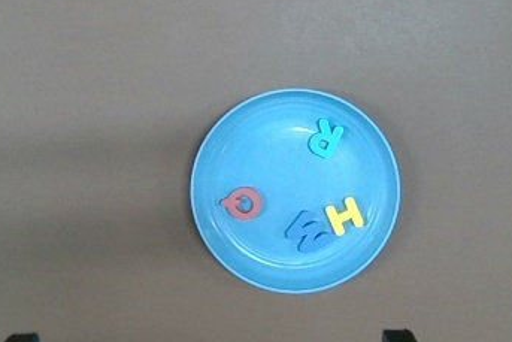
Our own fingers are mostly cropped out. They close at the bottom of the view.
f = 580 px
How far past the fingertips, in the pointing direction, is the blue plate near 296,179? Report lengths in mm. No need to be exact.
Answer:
398 mm forward.
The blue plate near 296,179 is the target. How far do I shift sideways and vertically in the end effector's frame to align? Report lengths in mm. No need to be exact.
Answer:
Shift 59 mm right and 36 mm down.
